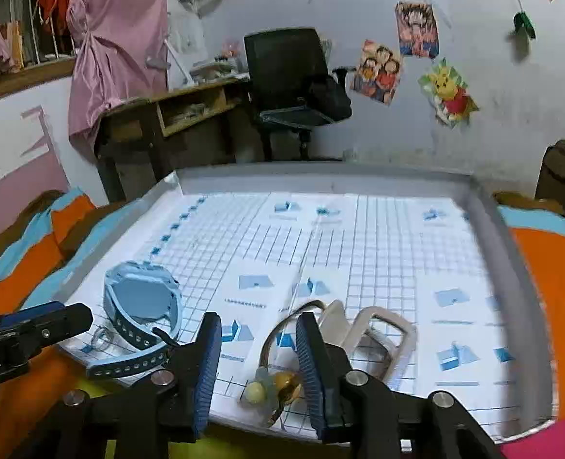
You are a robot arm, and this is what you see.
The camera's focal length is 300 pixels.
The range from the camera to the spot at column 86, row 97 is 86.9 centimeters.
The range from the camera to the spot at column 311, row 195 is 30.9 centimeters.
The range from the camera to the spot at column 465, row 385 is 12.8 centimeters.
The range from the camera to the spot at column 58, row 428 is 4.5 centimeters.
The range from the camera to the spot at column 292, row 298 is 20.3 centimeters.
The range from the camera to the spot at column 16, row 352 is 8.1 centimeters.
